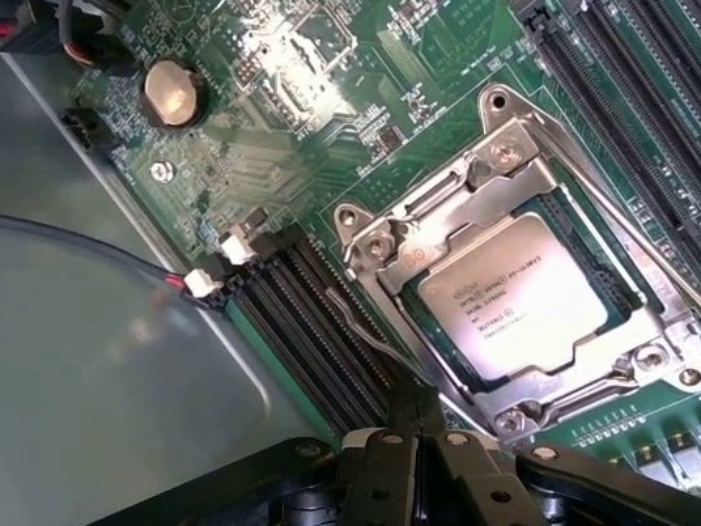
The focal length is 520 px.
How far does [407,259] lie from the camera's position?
15.4 centimetres

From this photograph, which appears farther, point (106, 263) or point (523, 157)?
point (106, 263)

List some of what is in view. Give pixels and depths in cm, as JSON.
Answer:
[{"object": "cpu", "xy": [515, 300], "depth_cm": 14.6}]

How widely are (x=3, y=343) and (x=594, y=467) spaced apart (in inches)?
5.54

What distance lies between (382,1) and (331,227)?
0.07 meters

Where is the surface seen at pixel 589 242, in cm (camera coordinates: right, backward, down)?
(6.5, -13.7, -0.6)

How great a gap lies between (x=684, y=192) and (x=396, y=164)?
7.7cm

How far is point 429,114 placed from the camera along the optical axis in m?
0.15

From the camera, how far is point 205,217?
0.608 ft

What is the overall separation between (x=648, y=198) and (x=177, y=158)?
0.487 feet

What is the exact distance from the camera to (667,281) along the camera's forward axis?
135mm

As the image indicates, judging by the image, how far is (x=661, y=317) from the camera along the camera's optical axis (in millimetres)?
138

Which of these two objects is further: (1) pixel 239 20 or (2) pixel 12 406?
(1) pixel 239 20

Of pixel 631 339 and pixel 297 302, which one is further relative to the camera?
pixel 297 302

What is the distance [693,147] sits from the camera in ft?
0.40

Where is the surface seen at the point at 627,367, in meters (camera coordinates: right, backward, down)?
(0.081, -0.145, 0.030)

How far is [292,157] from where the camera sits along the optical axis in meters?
0.17

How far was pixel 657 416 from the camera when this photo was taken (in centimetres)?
14.9
